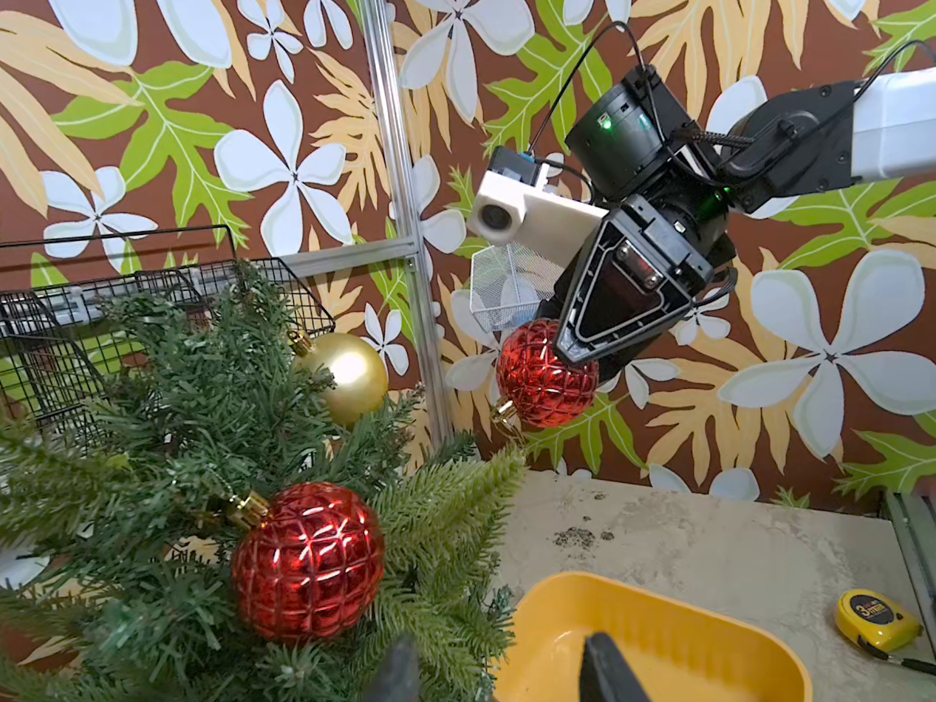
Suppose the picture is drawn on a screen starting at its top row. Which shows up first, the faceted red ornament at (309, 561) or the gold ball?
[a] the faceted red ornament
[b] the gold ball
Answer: [b]
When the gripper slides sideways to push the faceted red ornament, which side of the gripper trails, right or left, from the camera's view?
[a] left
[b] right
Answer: [b]
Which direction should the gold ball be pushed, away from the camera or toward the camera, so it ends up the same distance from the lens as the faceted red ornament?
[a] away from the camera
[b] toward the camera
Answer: [b]
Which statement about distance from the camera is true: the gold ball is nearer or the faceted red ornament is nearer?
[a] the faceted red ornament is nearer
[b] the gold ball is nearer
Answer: [a]
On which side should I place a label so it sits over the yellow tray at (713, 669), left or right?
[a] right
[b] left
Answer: [a]
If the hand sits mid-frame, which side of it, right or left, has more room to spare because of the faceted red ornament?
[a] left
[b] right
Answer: [b]
